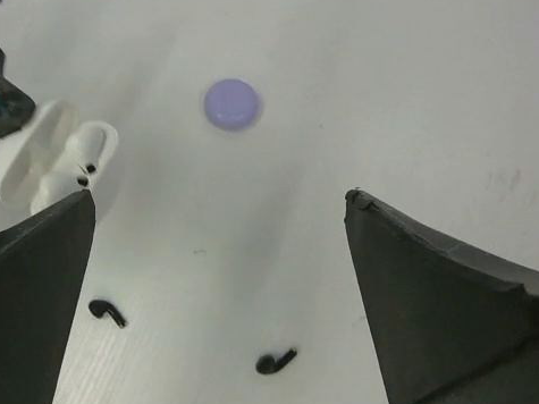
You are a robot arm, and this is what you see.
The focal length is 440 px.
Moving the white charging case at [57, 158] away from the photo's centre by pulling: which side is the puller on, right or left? left
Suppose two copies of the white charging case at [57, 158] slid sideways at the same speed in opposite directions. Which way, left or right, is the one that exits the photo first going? left
